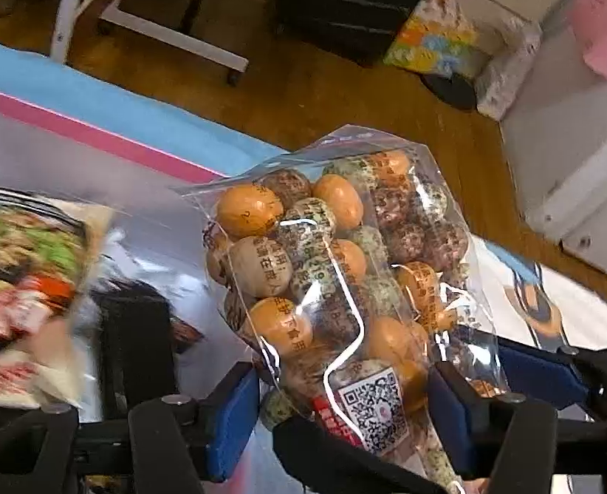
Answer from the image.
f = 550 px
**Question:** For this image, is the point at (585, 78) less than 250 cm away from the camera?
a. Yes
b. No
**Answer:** a

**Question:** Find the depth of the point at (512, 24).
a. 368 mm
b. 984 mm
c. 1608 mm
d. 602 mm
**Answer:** c

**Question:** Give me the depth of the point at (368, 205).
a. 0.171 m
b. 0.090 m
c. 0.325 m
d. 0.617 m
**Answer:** a

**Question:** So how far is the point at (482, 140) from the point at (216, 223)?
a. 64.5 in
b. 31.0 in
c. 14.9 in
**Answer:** a

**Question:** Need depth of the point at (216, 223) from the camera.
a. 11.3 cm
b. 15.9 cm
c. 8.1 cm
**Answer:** b

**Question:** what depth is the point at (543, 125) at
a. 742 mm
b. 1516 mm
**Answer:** b

